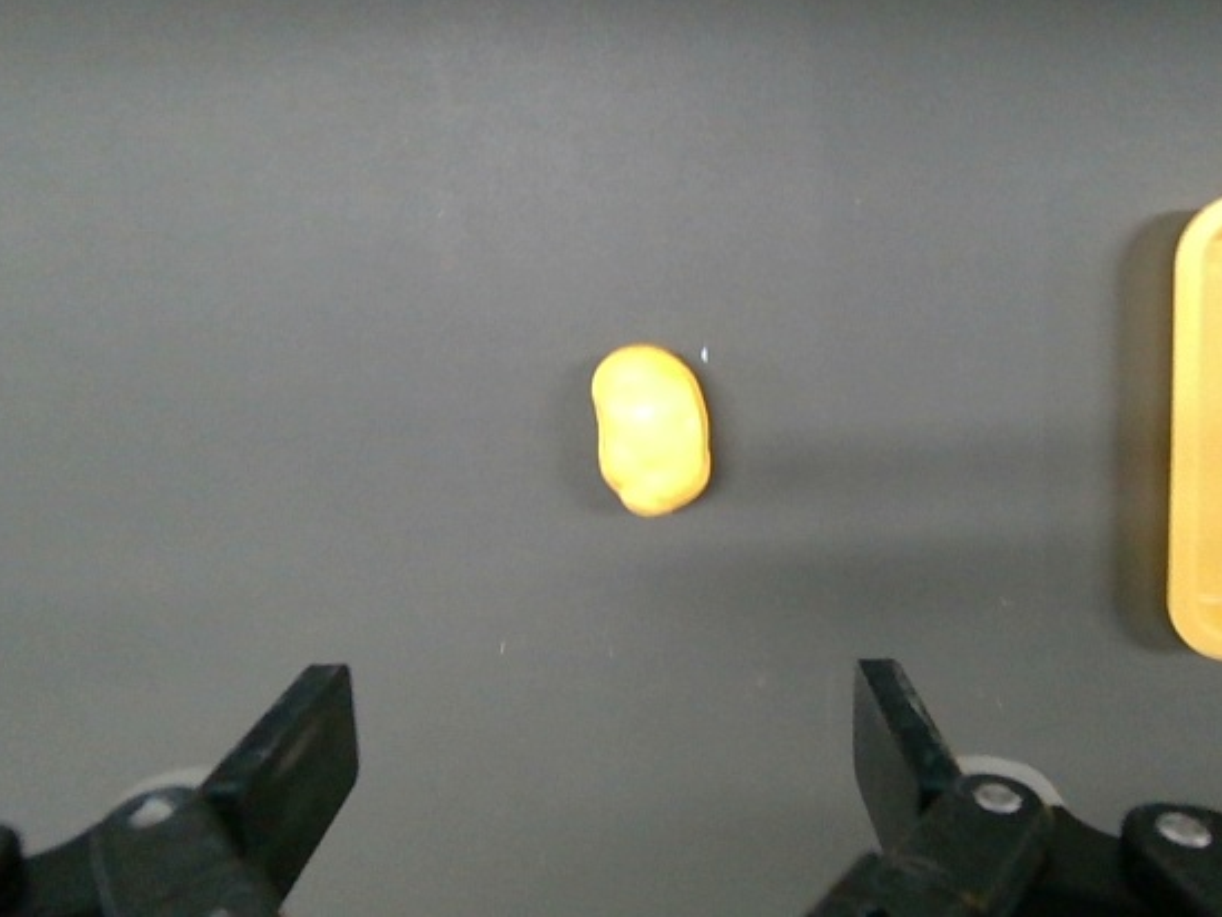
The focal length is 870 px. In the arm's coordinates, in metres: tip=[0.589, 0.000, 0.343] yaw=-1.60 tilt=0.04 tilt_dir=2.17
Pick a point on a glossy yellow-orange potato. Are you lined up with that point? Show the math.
Glossy yellow-orange potato: at (651, 417)
Going straight down, the gripper lands at: (659, 447)
Offset right in the image ≈ -0.003 m
Offset up in the image ≈ 0.017 m
Image right, in the arm's axes = (cos(yaw), sin(yaw)) = (cos(-1.60), sin(-1.60)) = (-0.029, -1.000)
Image up, in the arm's axes = (-sin(yaw), cos(yaw)) = (1.000, -0.029)
Move = offset right × image right + offset up × image up = -0.003 × (-0.029, -1.000) + 0.017 × (1.000, -0.029) = (0.017, 0.003) m
Goal = tip + move = (0.589, 0.000) + (0.017, 0.003) = (0.606, 0.003) m
Distance to move = √(0.017² + 0.003²) = 0.017 m
Lined up (within 0.02 m)? 0.017 < 0.02, so yes
